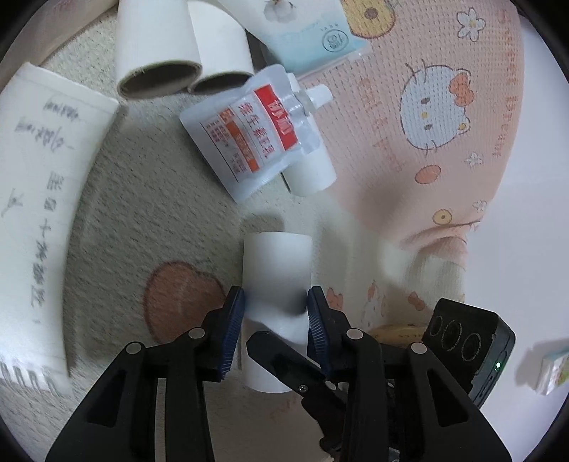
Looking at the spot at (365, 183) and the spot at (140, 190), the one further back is the spot at (365, 183).
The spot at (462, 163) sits 31.4 centimetres from the camera.
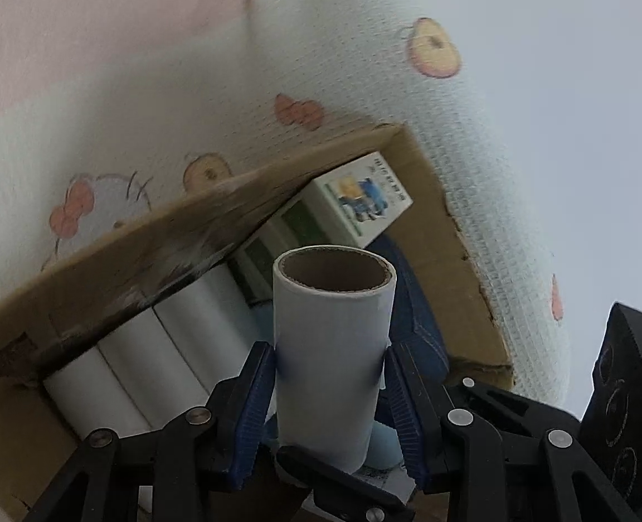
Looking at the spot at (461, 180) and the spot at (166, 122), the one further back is the spot at (166, 122).
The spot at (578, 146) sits 27.3 centimetres from the camera.
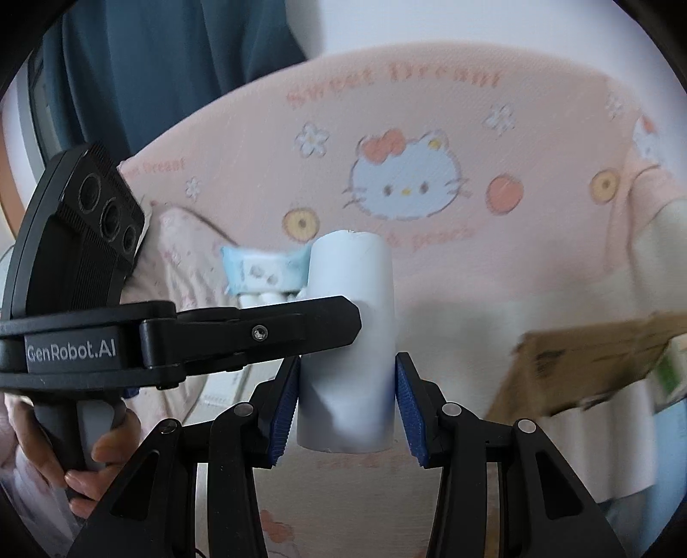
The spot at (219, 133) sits 39.2 centimetres from the camera.
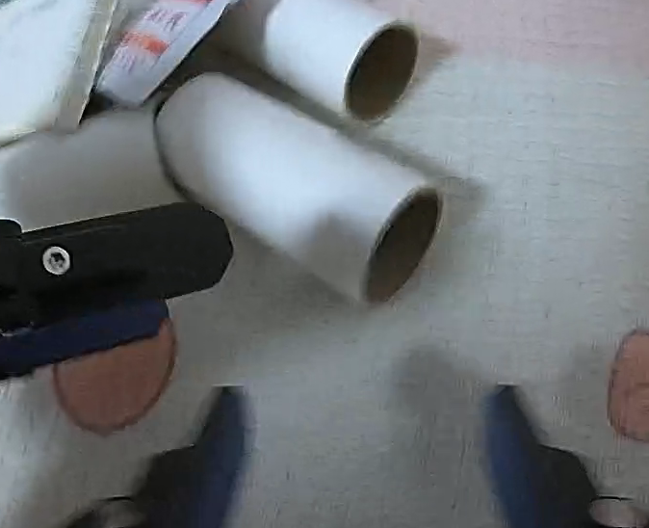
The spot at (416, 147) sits 24.9 centimetres from the camera.
